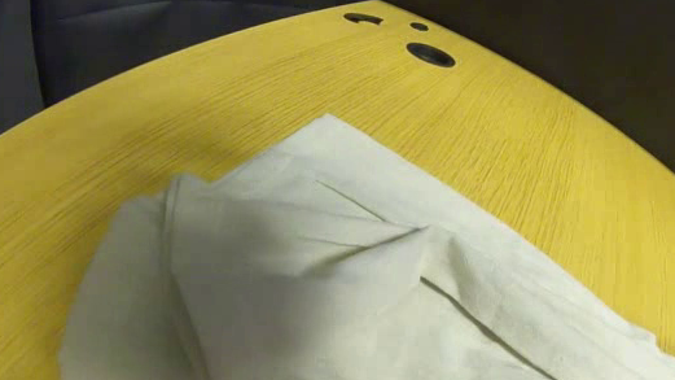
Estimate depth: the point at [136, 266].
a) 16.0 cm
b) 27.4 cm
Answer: a
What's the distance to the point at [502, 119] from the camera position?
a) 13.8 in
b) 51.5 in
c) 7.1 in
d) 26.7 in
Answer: a
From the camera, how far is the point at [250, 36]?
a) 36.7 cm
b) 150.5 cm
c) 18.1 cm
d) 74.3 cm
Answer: a
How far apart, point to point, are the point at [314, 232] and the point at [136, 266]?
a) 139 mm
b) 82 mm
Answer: b
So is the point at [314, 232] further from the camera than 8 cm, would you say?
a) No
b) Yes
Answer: b
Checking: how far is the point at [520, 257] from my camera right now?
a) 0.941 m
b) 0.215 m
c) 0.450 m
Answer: b
